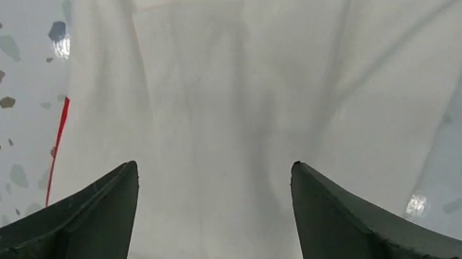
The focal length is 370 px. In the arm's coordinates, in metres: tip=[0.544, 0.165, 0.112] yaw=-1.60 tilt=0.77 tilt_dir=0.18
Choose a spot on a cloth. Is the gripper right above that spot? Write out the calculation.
Cloth: at (269, 32)
Going straight down, the gripper lands at: (244, 134)
Error right in the image ≈ 0.015 m
Error up in the image ≈ 0.063 m
Image right, in the arm's axes = (cos(yaw), sin(yaw)) = (cos(-1.60), sin(-1.60)) = (-0.029, -1.000)
Image up, in the arm's axes = (-sin(yaw), cos(yaw)) = (1.000, -0.029)
Move = error right × image right + error up × image up = 0.015 × (-0.029, -1.000) + 0.063 × (1.000, -0.029) = (0.063, -0.017) m
Goal = tip + move = (0.544, 0.165) + (0.063, -0.017) = (0.607, 0.148) m
Length of the move = √(0.063² + (-0.017)²) = 0.065 m
Lined up (within 0.02 m)? 0.065 ≥ 0.02, so no
